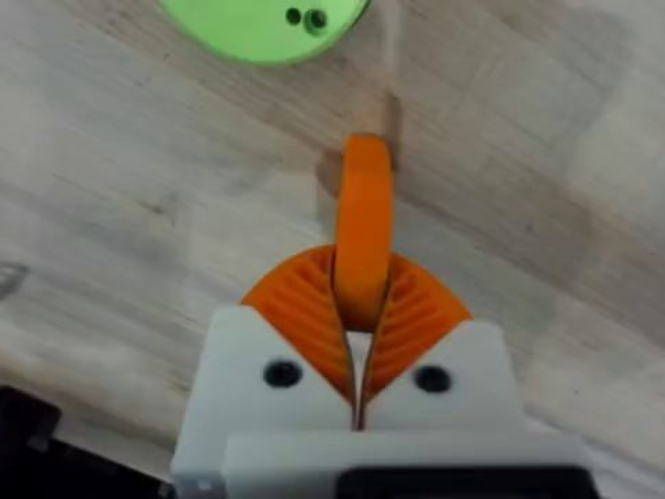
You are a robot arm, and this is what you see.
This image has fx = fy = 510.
point [275, 412] or point [408, 297] nearer to camera
point [275, 412]

Please report the distance between the lens and point [230, 172]. Use inches.
10.0 inches

As seen in the photo, which lies farther from the camera: point [478, 22] or point [405, 234]?
point [405, 234]

Tell me the distance from the camera to point [29, 124]. Use inches.
9.9 inches

What's the depth of point [29, 228] in this frame? Use inches.
11.2 inches

Let me check the distance from point [478, 22] to point [275, 412]. Use inches.
6.8 inches

